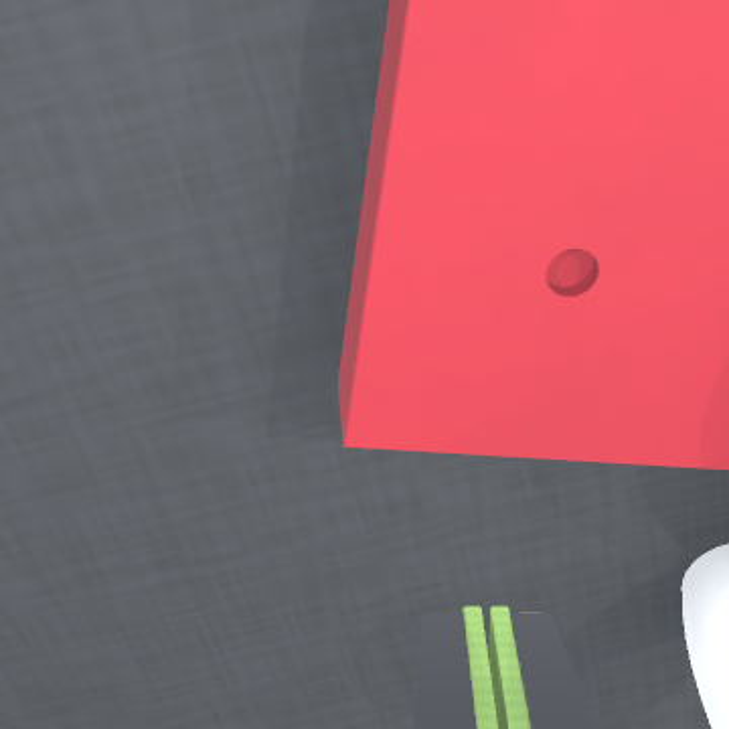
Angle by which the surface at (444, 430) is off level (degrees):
0
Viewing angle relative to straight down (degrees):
32
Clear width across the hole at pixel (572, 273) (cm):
1.4
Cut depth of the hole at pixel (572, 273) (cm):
0.5
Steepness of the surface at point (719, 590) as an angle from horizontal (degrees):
79
